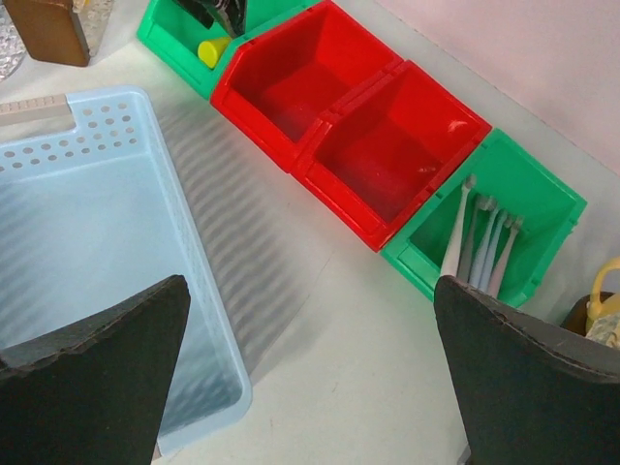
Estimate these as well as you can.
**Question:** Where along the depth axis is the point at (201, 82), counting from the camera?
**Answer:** 17.5 in

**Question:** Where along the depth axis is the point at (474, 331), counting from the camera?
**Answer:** 4.4 in

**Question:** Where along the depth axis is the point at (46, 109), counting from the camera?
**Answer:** 13.6 in

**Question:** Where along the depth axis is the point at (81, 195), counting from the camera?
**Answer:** 15.7 in

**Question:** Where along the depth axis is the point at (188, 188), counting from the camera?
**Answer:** 16.8 in

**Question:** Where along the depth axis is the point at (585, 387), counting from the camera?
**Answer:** 2.6 in

